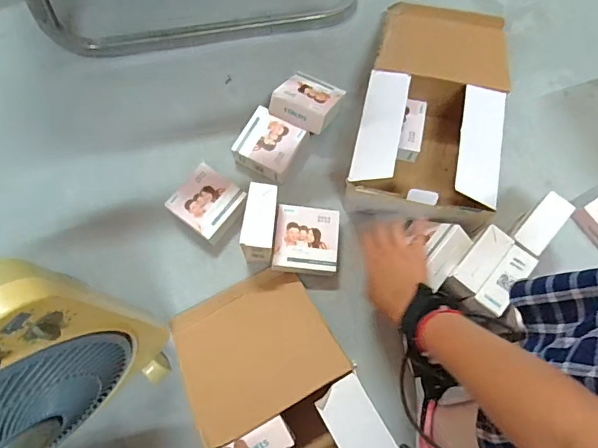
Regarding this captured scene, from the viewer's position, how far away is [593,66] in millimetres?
782

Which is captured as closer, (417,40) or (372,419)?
(372,419)

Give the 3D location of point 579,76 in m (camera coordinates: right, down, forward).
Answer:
(0.494, -0.260, 0.783)

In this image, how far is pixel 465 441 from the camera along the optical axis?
508mm

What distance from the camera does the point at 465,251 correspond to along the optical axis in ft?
1.95

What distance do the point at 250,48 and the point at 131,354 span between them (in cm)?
56.0

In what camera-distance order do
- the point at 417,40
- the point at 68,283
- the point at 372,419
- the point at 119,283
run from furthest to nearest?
1. the point at 417,40
2. the point at 119,283
3. the point at 372,419
4. the point at 68,283

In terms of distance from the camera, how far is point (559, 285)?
1.432ft

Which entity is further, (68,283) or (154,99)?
(154,99)

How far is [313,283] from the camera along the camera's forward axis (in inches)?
26.30

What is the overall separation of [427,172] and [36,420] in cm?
61.6

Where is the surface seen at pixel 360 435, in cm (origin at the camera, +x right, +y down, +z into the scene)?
(7.1, 24.4, 51.1)

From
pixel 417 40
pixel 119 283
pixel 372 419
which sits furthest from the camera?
pixel 417 40

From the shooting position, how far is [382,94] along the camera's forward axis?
645 mm

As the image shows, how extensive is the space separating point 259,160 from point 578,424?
53.6 centimetres

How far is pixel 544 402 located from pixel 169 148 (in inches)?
24.98

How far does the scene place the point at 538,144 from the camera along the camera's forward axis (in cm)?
73.7

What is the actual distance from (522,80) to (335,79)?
333 mm

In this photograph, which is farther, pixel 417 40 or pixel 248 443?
pixel 417 40

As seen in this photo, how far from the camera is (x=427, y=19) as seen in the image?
77.0 cm

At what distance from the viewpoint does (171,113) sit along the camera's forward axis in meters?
0.76

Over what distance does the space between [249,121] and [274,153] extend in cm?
7.4

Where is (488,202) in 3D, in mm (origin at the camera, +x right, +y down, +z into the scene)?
(254, -29, 595)
